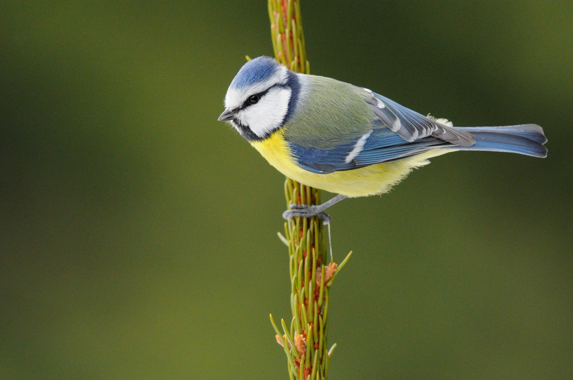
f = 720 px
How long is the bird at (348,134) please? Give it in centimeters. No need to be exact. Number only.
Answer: 11
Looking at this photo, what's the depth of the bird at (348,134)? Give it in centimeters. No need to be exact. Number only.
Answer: 25
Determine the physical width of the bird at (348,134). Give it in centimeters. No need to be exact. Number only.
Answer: 5
